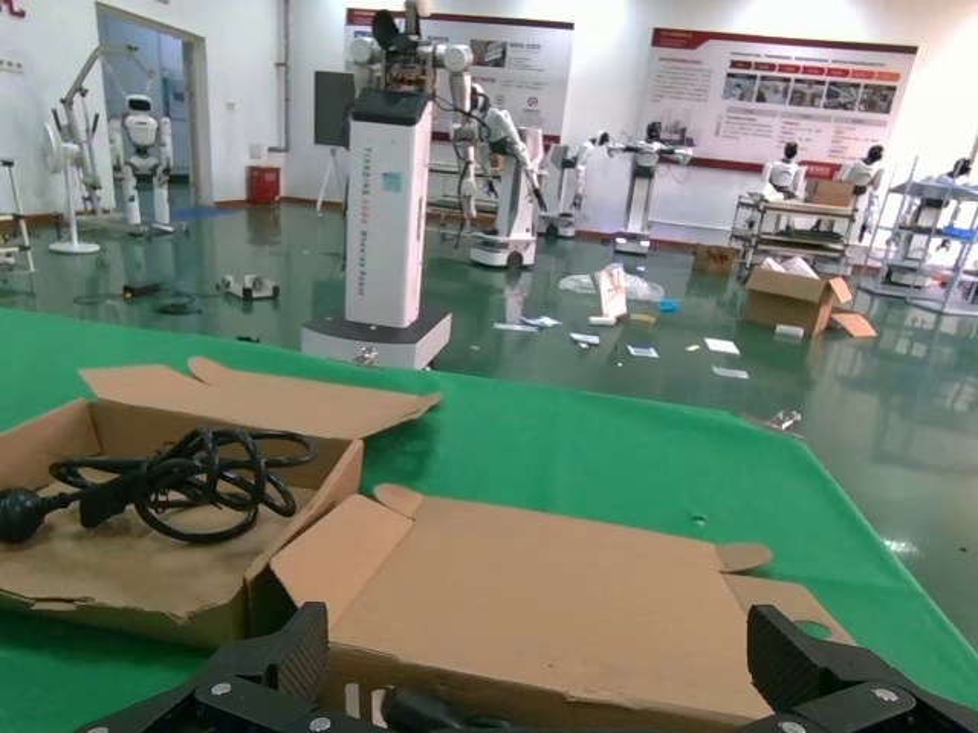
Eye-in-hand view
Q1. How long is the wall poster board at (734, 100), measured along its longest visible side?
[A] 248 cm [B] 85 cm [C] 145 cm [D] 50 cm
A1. A

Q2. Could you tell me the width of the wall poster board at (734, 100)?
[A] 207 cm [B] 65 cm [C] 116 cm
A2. C

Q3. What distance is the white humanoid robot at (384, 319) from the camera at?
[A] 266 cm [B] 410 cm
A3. A

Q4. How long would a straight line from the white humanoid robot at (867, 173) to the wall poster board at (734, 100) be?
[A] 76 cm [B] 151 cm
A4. B

